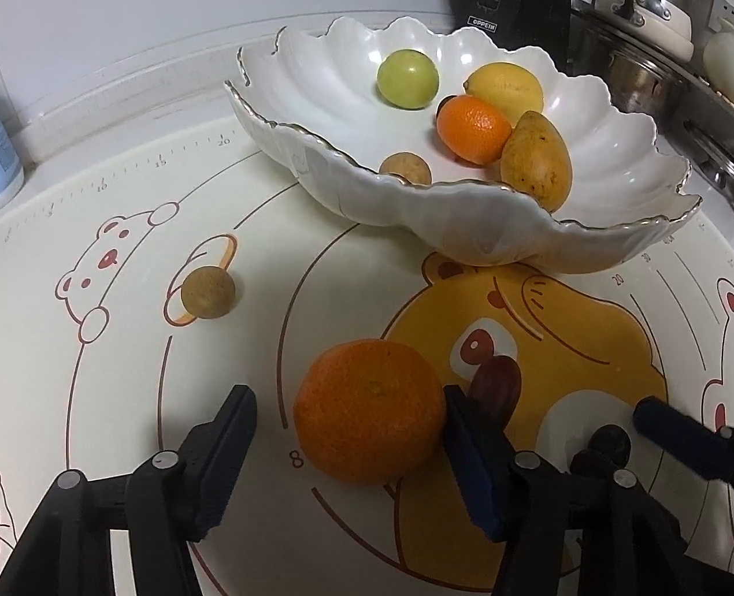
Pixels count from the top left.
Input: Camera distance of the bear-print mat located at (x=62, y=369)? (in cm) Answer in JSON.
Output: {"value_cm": 11.9}
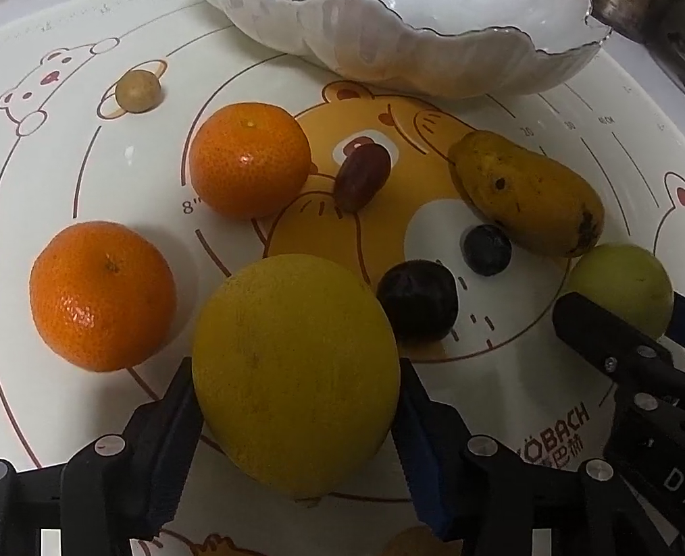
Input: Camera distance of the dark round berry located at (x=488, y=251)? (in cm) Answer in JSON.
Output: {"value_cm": 16.1}
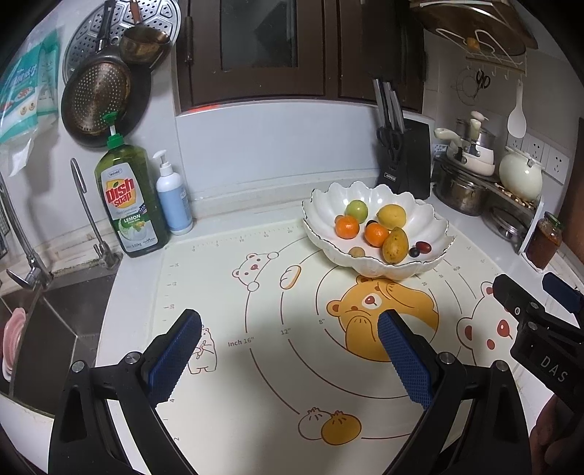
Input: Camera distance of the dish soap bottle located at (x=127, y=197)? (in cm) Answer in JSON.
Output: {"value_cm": 32.7}
